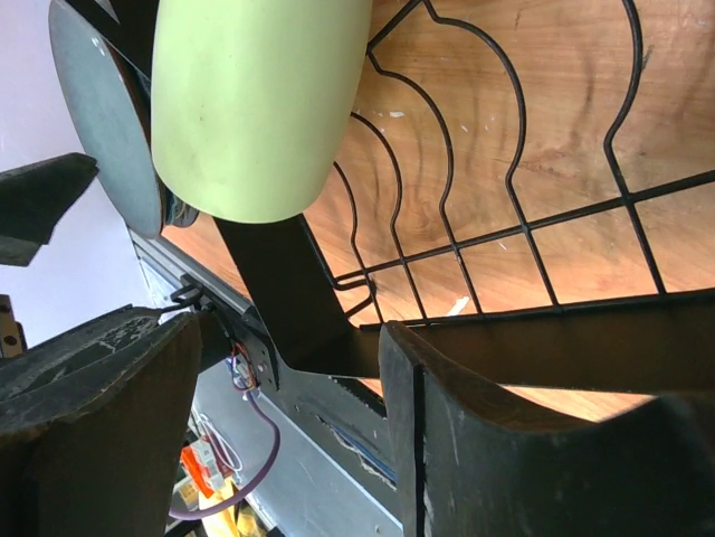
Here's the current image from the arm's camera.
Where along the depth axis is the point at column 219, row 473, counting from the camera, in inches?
~34.6 inches

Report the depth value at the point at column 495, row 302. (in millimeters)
~237 millimeters

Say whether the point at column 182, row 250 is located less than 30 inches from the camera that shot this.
yes

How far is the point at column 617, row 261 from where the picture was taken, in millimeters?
~186 millimeters

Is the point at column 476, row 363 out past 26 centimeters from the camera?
no

